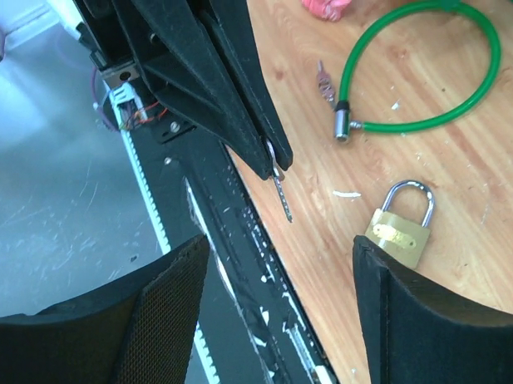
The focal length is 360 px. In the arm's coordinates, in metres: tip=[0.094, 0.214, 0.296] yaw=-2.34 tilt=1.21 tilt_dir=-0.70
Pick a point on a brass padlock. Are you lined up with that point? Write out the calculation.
Brass padlock: pixel (400, 236)
Going straight down, the gripper lands at: (335, 294)
Offset right in the image ≈ 0.076 m
Offset up in the image ≈ 0.061 m
Image right, in the arm's axes = (cos(yaw), sin(yaw)) = (cos(-2.34), sin(-2.34)) = (-0.696, -0.718)
Image up, in the arm's axes = (-sin(yaw), cos(yaw)) = (0.718, -0.696)
Move = offset right * image right + offset up * image up = 0.076 * (-0.696, -0.718) + 0.061 * (0.718, -0.696) = (-0.009, -0.097) m
New position = tip + move = (0.094, 0.214) + (-0.009, -0.097) = (0.085, 0.117) m
Length of the move = sqrt((-0.009)^2 + (-0.097)^2) = 0.097 m
Lined up (within 0.02 m)? 0.097 >= 0.02, so no
